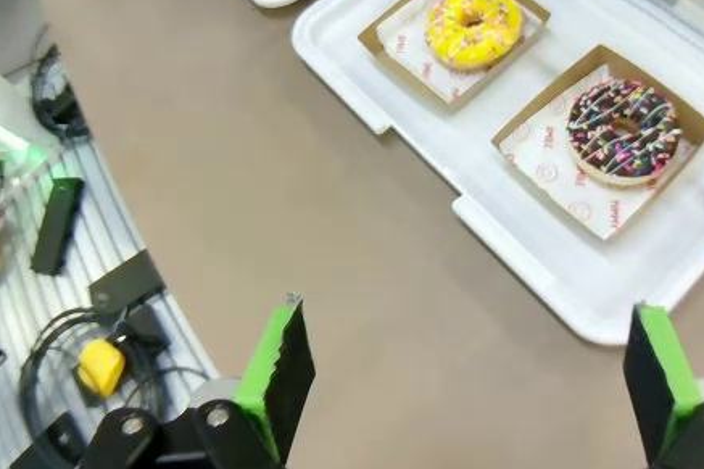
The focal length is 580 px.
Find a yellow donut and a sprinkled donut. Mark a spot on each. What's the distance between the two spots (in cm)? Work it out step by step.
Yellow donut: pixel (476, 23), depth ≈ 55.2 cm
Sprinkled donut: pixel (622, 124), depth ≈ 45.8 cm
Offset in the image plane ≈ 15.2 cm
Depth offset = 55.2 − 45.8 = 9.4 cm
Total distance = √(offset in the image plane² + depth offset²) = √(15.2² + 9.4²) = 17.9 cm
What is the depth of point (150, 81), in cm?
63.5
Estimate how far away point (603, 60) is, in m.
0.506
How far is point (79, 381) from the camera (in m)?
0.595
